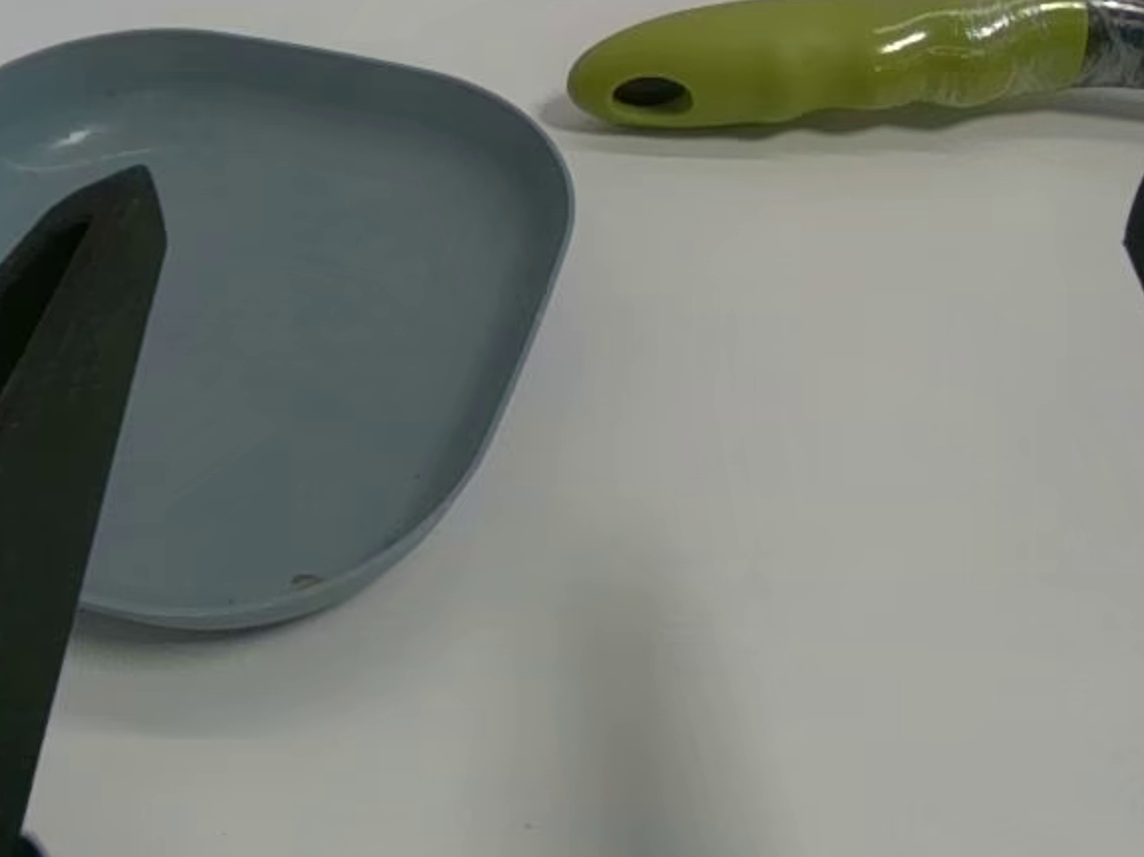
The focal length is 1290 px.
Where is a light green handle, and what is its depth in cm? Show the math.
Position in the image: (975, 40)
Edge pixels: (570, 75), (1086, 34)
Size in the image = √((1086 − 570)² + (75 − 34)²) = 518 px
Actual size ≈ 11.5 cm
Depth = focal length × actual size ÷ size in the image = 1290 × 11.5 ÷ 518 = 28.6 cm
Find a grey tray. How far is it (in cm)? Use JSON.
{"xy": [365, 189], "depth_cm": 26.5}
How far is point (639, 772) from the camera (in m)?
0.178
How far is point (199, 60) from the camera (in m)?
0.275
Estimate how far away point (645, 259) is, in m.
0.256
